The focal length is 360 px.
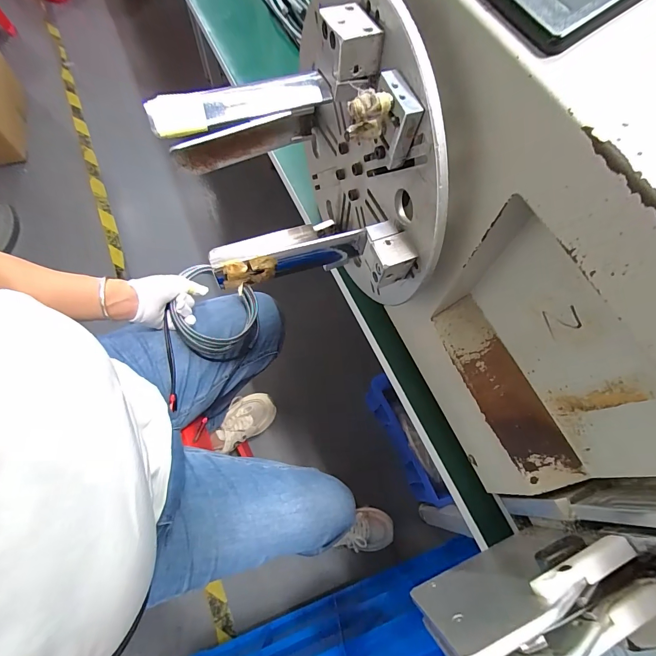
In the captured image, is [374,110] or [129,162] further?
[129,162]

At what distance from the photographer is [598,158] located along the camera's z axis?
0.444ft

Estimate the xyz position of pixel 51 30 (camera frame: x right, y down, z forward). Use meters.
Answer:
(-1.341, -1.438, 1.770)

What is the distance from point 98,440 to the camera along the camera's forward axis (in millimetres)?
244

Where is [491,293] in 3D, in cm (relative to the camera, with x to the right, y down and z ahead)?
(12.1, -2.5, 26.7)

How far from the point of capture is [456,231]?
231 millimetres

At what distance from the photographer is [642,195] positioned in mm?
126

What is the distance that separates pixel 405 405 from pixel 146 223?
1.630 m

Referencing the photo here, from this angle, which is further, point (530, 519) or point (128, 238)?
point (128, 238)

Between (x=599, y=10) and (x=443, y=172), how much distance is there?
76mm

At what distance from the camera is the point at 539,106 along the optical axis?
0.151 m

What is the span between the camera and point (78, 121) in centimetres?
151.1

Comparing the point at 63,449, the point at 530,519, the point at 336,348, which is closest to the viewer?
the point at 63,449

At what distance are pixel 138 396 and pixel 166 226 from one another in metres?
1.381

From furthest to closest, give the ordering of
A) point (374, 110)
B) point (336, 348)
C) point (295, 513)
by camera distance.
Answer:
point (336, 348)
point (295, 513)
point (374, 110)

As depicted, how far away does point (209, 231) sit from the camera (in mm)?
1533

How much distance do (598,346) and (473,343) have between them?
0.308 ft

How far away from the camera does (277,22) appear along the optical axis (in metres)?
0.662

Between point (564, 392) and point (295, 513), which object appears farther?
point (295, 513)

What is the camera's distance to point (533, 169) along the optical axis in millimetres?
164

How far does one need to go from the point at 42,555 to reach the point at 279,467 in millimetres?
412

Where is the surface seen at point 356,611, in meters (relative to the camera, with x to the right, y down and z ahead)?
(0.058, 0.583, 0.716)

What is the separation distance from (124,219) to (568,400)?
74.46 inches
